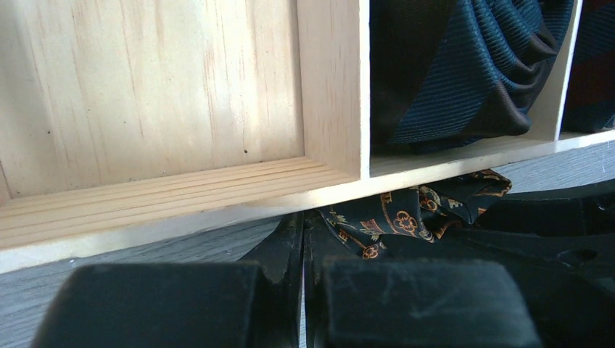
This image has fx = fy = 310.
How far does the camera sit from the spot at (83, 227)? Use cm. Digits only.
7.5
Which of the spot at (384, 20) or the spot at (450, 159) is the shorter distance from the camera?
spot at (384, 20)
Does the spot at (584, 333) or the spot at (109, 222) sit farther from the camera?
spot at (584, 333)
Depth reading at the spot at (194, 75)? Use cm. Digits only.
11.5
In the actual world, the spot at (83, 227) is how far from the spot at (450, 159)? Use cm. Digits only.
12.1
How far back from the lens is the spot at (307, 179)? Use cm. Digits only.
10.5
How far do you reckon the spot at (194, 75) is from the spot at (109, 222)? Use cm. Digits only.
6.2
